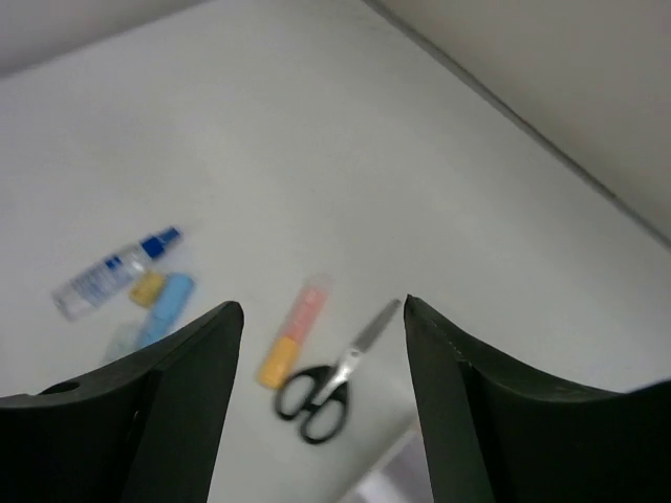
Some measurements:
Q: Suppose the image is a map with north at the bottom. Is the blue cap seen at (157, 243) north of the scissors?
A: no
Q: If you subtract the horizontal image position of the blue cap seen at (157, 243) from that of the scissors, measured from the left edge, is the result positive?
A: yes
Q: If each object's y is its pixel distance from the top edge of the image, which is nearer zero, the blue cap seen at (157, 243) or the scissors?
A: the blue cap
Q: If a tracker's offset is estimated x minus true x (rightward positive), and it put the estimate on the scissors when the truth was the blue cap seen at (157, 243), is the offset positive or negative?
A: positive
